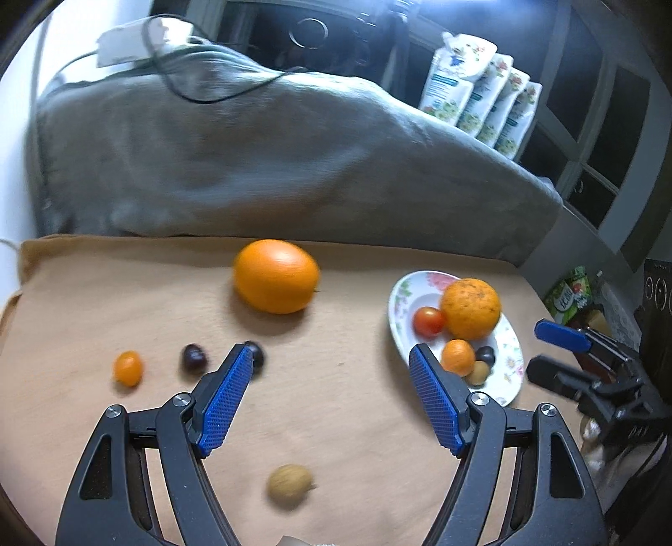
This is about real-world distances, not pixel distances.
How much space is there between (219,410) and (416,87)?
62.2 centimetres

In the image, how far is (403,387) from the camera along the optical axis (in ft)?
0.696

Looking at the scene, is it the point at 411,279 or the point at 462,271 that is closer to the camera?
the point at 411,279

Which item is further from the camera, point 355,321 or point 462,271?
point 462,271

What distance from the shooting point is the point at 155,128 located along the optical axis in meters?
0.165

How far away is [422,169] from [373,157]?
6.4cm

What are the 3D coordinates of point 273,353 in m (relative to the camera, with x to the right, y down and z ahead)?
(-0.049, 0.063, 0.208)

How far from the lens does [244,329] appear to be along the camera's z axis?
8.47 inches

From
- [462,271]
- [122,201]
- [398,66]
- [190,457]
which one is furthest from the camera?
[462,271]

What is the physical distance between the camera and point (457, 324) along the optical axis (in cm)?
24.3

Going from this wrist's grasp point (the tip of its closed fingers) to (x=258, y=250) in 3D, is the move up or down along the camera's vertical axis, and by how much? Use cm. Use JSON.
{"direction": "up", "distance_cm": 5.9}

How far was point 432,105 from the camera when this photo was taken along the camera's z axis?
1.262 ft

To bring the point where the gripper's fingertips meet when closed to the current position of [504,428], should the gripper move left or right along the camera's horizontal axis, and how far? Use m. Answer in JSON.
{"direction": "right", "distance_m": 0.053}

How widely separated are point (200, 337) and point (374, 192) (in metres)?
0.220

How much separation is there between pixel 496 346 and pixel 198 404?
0.310 metres

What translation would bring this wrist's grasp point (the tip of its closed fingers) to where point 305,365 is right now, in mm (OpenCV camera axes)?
(-21, 37, 77)

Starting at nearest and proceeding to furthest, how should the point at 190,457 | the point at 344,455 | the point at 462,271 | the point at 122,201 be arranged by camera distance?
the point at 190,457 < the point at 344,455 < the point at 122,201 < the point at 462,271

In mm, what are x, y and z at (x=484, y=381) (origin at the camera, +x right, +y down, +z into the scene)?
(156, 104, 215)

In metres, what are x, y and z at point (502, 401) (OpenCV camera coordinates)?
(0.162, 0.116, 0.185)

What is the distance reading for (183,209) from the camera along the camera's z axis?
0.711 ft

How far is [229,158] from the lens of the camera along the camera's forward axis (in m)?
0.205

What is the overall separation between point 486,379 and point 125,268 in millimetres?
397

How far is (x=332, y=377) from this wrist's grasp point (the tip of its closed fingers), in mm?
89

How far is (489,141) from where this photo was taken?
42.5 cm

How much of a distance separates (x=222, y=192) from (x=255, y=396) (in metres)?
0.180

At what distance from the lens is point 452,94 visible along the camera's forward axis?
348mm

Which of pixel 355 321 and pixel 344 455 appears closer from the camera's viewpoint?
pixel 344 455
